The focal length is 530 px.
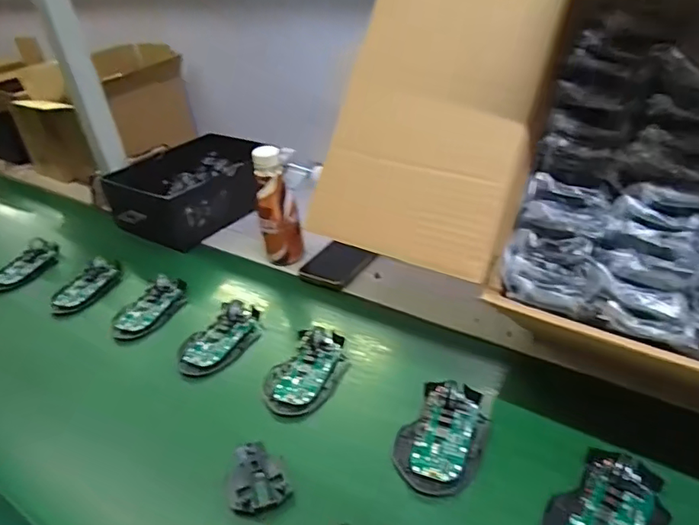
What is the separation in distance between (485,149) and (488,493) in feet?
0.937

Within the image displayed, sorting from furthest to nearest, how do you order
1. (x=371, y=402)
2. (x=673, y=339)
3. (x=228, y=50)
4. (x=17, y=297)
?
1. (x=228, y=50)
2. (x=17, y=297)
3. (x=371, y=402)
4. (x=673, y=339)

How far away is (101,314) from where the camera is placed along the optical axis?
0.712 meters

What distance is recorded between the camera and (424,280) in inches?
26.77

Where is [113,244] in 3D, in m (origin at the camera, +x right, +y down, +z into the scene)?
(-0.370, -0.028, 0.833)

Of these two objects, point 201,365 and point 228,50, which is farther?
point 228,50

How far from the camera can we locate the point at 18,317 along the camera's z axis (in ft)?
2.314

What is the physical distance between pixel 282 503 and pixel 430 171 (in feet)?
1.016

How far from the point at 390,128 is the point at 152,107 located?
0.737 metres

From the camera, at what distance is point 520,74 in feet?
1.491

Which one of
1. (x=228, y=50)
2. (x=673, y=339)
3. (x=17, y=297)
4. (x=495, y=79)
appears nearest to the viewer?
(x=673, y=339)

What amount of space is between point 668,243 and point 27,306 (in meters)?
0.756

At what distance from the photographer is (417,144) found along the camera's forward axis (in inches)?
18.32

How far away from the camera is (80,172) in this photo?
1049 mm

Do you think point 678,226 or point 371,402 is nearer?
point 678,226

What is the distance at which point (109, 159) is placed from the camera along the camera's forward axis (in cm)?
88.5

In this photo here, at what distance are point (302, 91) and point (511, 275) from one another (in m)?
0.773

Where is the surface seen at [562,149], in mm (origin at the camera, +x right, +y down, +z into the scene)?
(188, -100, 469)

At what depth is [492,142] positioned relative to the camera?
45.4cm

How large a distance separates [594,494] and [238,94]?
96.0cm

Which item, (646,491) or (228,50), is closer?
(646,491)

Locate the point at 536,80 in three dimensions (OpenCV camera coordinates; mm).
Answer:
(159, -154, 452)

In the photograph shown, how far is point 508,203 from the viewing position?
0.460 meters
